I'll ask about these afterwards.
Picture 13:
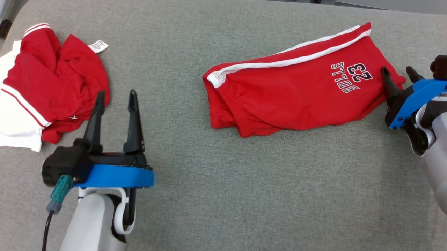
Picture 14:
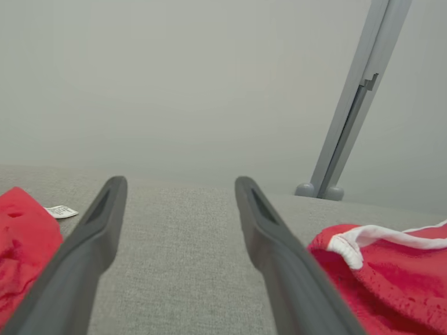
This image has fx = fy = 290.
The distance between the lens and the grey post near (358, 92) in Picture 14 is 0.614 m.
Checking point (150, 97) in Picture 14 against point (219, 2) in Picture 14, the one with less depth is point (219, 2) in Picture 14.
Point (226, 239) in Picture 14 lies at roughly 0.277 m from the camera.
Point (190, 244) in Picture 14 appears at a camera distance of 0.262 m.
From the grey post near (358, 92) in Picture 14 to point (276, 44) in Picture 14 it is 0.202 m.
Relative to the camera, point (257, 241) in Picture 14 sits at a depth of 0.082 m.
